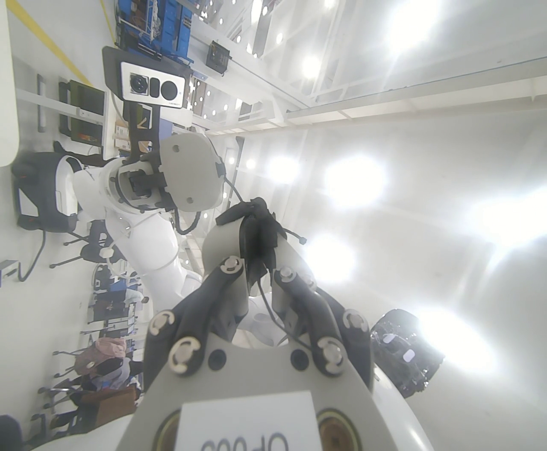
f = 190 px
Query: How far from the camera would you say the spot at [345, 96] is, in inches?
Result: 180.2 in
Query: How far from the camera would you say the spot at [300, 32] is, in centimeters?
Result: 481.9 cm
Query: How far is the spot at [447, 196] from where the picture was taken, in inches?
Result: 136.2 in
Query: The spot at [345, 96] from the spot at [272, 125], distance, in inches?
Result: 93.2 in
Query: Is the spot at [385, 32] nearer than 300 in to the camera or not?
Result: Yes
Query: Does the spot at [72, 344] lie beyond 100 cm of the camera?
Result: Yes
